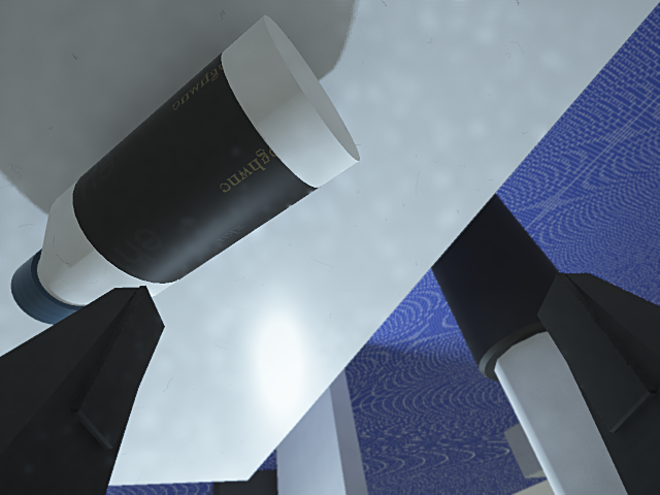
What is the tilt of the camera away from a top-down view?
45°
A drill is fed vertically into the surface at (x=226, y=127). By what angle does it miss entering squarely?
37°
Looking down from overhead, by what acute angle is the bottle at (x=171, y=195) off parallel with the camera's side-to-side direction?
34°
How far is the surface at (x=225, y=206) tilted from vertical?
87°
